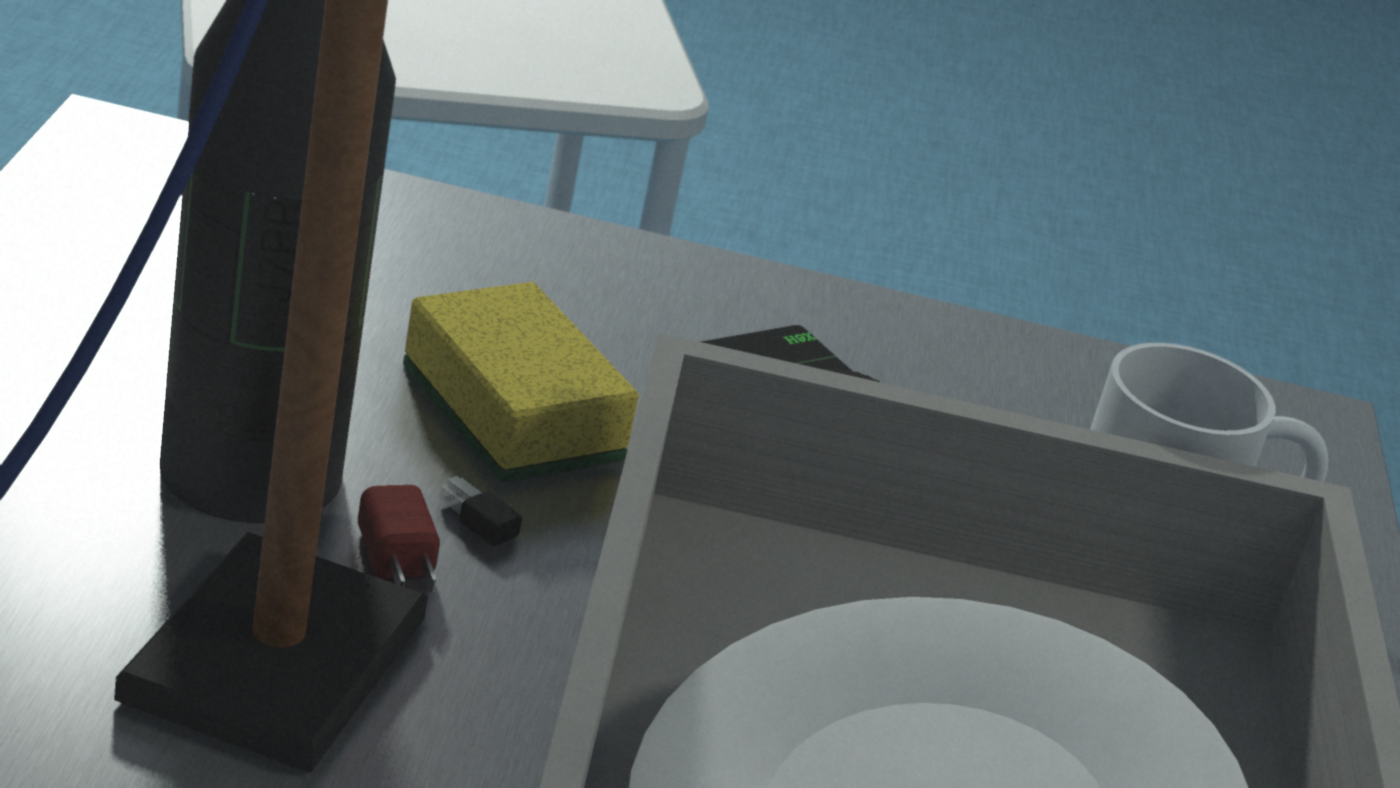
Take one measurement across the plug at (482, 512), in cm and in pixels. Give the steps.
Real span ≈ 3.9 cm
Endpoints: (445, 484), (515, 537)
Apparent span = √((515 − 445)² + (537 − 484)²) = 88 px
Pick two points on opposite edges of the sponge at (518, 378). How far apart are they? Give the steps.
Real span ≈ 7.3 cm
Endpoints: (457, 430), (578, 329)
Apparent span = √((578 − 457)² + (430 − 329)²) = 158 px
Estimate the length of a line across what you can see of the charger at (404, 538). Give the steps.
Real span ≈ 3.1 cm
Endpoints: (363, 538), (439, 538)
Apparent span = 439 − 363 = 76 px
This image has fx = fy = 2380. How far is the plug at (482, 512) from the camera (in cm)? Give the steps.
Depth = focal length × real span ÷ apparent span = 2380 × 3.9 ÷ 88 = 105.5 cm
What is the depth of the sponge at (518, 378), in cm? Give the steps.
Depth = focal length × real span ÷ apparent span = 2380 × 7.3 ÷ 158 = 110.0 cm
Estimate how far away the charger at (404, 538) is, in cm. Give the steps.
Depth = focal length × real span ÷ apparent span = 2380 × 3.1 ÷ 76 = 97.1 cm
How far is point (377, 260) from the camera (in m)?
1.16
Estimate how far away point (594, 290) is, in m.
1.18
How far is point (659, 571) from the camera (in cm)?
98.6
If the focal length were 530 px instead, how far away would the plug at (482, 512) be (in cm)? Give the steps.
Depth = focal length × real span ÷ apparent span = 530 × 3.9 ÷ 88 = 23.5 cm
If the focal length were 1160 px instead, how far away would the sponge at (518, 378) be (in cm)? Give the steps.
Depth = focal length × real span ÷ apparent span = 1160 × 7.3 ÷ 158 = 53.6 cm
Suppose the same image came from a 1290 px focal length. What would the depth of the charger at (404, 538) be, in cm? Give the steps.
Depth = focal length × real span ÷ apparent span = 1290 × 3.1 ÷ 76 = 52.6 cm
